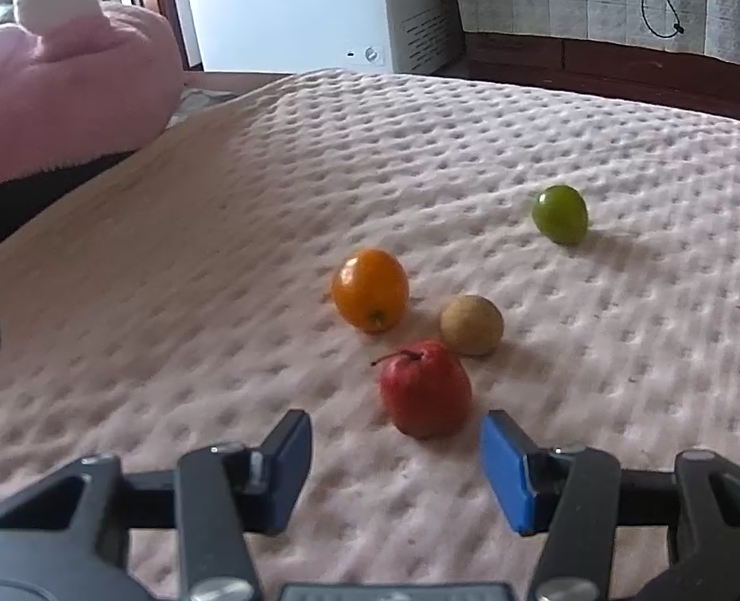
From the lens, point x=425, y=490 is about 17.9 centimeters away.
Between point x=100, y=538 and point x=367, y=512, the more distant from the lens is point x=367, y=512.
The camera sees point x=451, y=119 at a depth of 41.1 centimeters.
